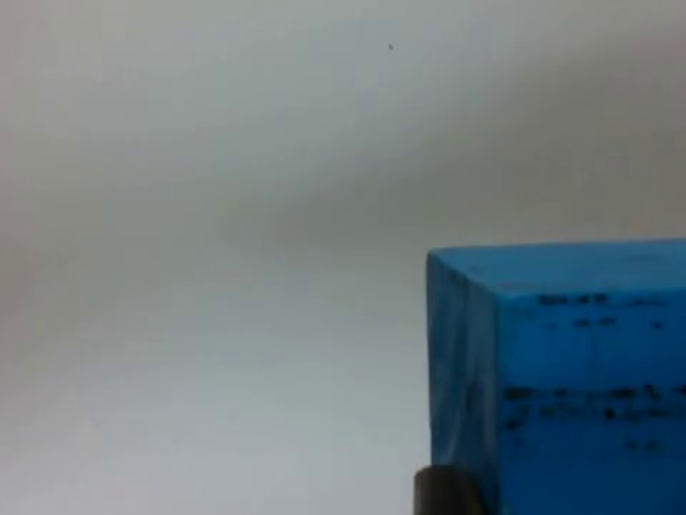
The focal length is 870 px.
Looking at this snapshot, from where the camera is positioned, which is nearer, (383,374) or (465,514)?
(465,514)

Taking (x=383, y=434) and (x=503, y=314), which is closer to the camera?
(x=503, y=314)

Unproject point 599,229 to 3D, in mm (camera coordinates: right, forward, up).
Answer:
(79, 271, 8)

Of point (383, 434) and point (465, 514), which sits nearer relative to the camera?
point (465, 514)

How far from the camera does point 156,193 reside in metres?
0.263

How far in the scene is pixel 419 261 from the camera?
0.269 m

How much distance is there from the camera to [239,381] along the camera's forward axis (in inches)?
10.63

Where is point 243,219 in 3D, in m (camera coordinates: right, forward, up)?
(-0.030, 0.265, 0.012)

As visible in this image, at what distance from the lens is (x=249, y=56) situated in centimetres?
26.0

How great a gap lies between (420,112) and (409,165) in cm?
1.6

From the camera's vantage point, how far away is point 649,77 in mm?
267

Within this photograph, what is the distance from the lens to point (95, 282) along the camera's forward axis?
26.4 centimetres

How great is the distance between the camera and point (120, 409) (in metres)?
0.269

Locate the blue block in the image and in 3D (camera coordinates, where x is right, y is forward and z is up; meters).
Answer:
(618, 412), at (0.030, 0.096, -0.017)

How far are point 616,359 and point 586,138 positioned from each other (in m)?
0.184

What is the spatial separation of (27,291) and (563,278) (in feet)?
0.655

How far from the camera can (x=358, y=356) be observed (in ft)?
0.889

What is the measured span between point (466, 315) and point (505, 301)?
19 millimetres
